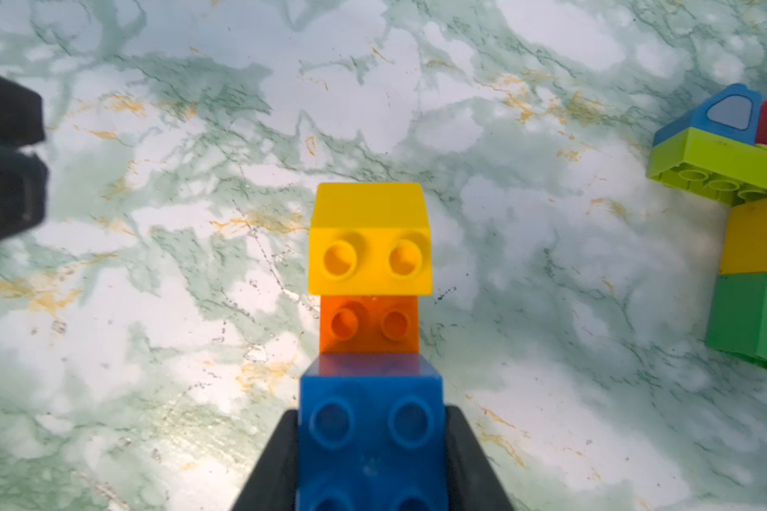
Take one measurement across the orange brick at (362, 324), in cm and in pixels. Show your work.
Physical span ~ 2.7 cm
Edge pixels: (320, 324), (417, 324)
Span in pixels = 417 - 320 = 97 px
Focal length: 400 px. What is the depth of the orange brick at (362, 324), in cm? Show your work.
Distance from the camera = focal length * physical span / span in pixels = 400 * 2.7 / 97 = 11.1 cm
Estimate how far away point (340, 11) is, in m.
0.27
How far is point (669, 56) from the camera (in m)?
0.25
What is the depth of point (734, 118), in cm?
21.0
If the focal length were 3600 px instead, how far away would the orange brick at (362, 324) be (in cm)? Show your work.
Distance from the camera = focal length * physical span / span in pixels = 3600 * 2.7 / 97 = 100.2 cm
